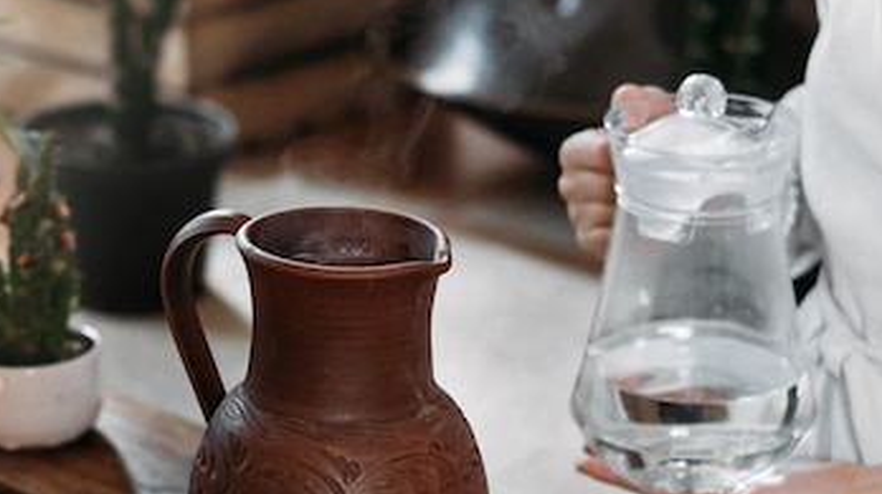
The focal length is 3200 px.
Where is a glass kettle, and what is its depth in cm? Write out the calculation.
Pixel: (698, 300)
Endpoints: (688, 492), (708, 77)
Size in the image = sqrt((708 - 688)**2 + (492 - 77)**2) = 415 px
True size ~ 21.9 cm
Distance from the camera = focal length * true size / size in the image = 3200 * 21.9 / 415 = 168.9 cm
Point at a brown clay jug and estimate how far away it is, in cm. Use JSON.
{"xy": [330, 467], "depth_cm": 150.3}
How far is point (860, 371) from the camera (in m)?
1.85
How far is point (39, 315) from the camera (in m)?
1.94
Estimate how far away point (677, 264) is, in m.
1.69
